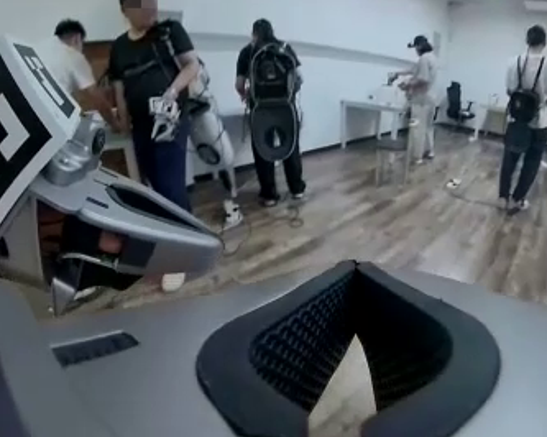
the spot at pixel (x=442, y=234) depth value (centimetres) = 156
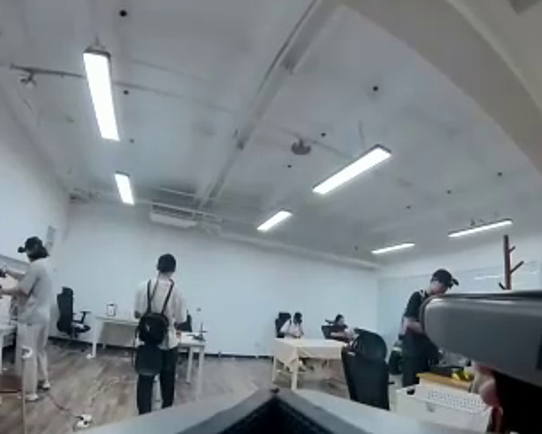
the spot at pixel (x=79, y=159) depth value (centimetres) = 360
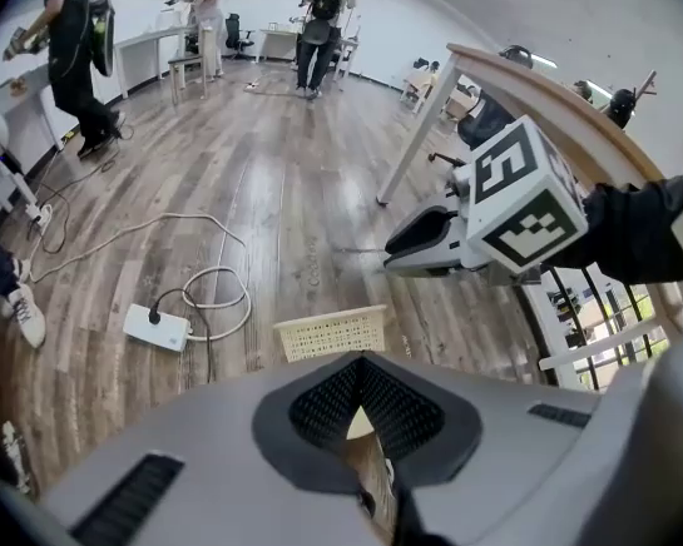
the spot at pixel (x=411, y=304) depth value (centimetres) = 72
